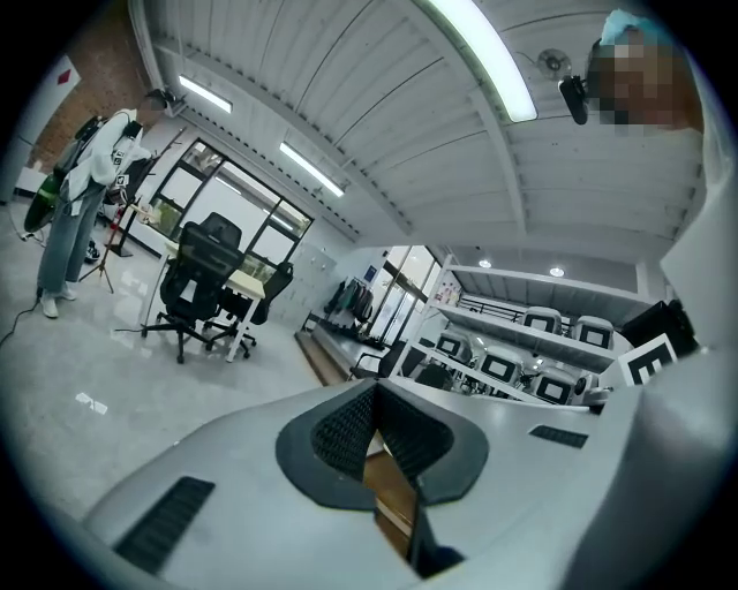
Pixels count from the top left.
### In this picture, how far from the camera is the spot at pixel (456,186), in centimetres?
182.3 cm

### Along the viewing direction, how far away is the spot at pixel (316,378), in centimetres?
210.0 cm

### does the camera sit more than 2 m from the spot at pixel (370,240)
yes

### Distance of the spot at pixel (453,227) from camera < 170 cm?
no

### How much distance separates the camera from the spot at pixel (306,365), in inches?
90.9 in

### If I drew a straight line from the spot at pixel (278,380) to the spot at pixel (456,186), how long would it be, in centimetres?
300.0 cm

